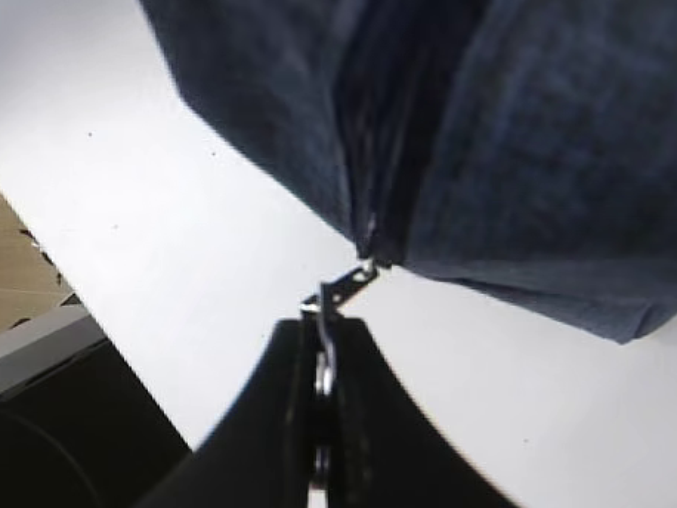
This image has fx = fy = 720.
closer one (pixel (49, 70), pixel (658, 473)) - pixel (658, 473)
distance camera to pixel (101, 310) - 27.2cm
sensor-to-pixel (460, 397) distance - 24.9cm
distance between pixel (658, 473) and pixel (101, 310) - 19.7cm
